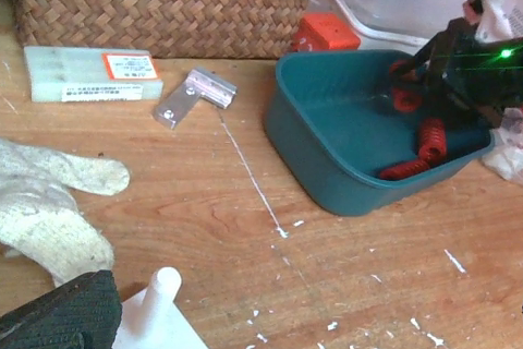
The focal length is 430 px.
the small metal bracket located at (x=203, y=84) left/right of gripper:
left
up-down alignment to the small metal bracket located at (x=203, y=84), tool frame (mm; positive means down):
52
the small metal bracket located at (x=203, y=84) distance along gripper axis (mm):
309
